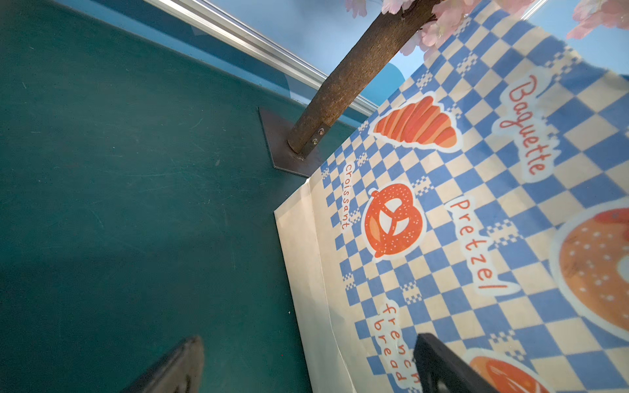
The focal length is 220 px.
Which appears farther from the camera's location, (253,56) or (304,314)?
(253,56)

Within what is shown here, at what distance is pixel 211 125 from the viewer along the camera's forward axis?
1.023 feet

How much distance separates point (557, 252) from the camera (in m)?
0.10

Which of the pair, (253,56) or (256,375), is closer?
(256,375)

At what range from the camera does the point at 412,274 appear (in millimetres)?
144

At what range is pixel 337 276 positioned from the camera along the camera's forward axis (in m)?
0.19

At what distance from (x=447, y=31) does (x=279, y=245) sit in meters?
0.31

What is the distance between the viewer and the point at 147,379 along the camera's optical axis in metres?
0.07

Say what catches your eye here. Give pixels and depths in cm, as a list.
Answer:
- tree trunk [356, 67]: 31.1 cm

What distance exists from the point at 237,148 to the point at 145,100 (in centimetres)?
11.6

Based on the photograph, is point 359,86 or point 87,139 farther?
point 359,86

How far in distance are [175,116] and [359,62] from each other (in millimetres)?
257

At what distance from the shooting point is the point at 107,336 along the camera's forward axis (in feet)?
0.50

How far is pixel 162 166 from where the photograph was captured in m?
0.24

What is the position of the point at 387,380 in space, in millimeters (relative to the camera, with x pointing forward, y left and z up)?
(147, -52, -107)

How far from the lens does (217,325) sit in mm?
197

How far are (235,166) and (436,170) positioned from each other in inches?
9.66

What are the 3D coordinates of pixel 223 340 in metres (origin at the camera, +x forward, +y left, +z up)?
(0.194, 0.076, -0.108)
